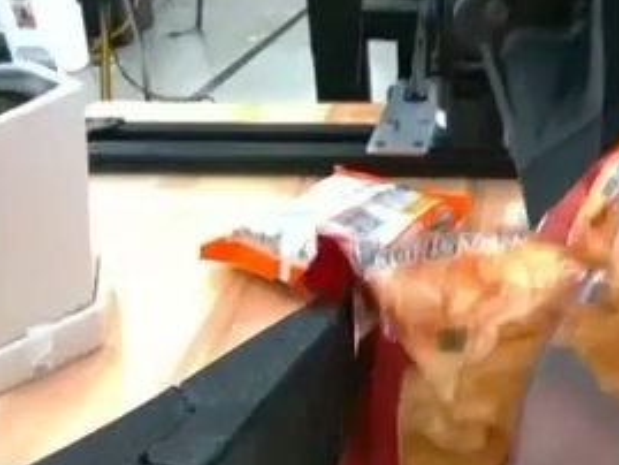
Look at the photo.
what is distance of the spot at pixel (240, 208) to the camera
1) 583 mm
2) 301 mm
1) 583 mm
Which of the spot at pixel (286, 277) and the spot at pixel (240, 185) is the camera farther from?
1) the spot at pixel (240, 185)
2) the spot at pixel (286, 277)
1) the spot at pixel (240, 185)
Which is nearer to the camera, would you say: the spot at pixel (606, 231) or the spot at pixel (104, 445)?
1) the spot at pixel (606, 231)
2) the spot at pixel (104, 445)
2) the spot at pixel (104, 445)
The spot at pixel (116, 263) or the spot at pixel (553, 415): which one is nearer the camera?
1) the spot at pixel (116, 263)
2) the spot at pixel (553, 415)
2) the spot at pixel (553, 415)
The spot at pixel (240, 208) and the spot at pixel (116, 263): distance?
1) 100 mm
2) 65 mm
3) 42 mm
1) 100 mm
